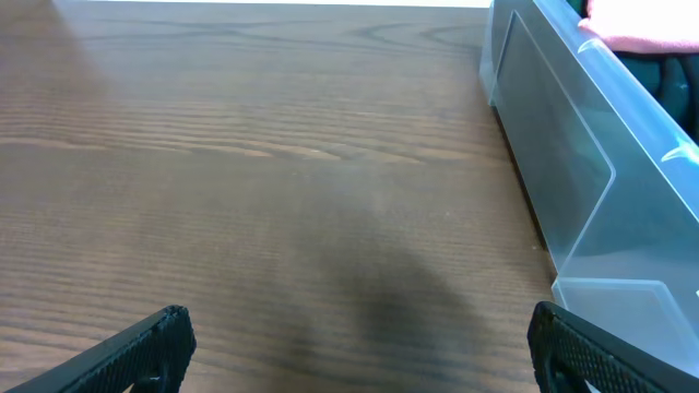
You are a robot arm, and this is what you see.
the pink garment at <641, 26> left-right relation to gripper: right
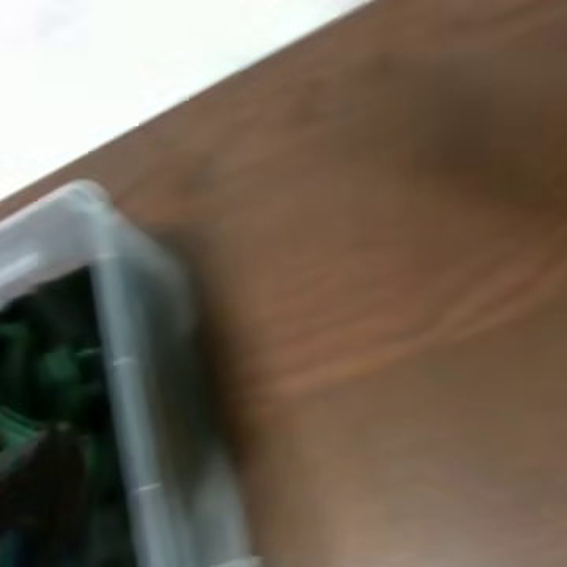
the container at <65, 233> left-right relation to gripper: left
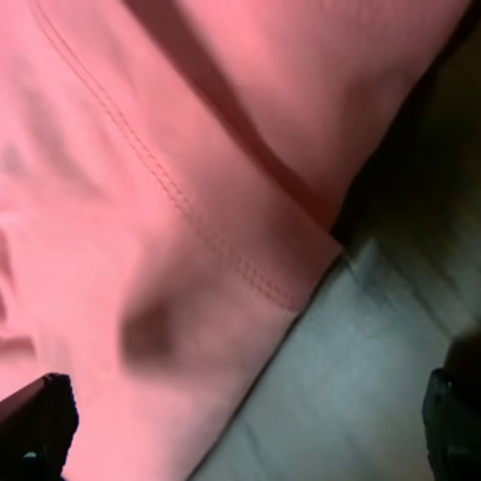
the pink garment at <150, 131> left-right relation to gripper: left
